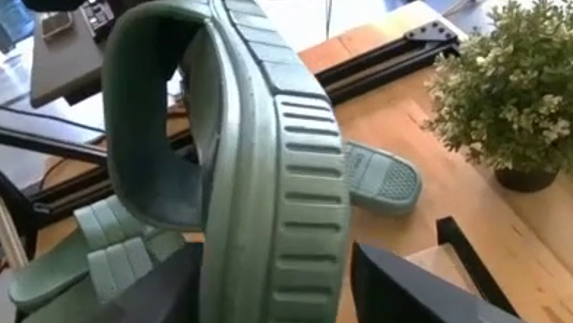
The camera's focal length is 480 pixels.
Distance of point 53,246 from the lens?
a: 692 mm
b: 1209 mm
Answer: a
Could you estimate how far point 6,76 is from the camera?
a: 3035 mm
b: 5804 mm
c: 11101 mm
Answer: a
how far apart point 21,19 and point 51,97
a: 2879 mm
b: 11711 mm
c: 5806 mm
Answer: a
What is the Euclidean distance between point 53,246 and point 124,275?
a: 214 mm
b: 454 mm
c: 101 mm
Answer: a
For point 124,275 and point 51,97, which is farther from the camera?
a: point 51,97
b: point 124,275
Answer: a
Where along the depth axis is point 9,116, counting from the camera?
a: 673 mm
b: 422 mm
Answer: a
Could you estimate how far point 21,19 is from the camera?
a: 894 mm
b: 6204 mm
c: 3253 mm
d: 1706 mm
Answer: c
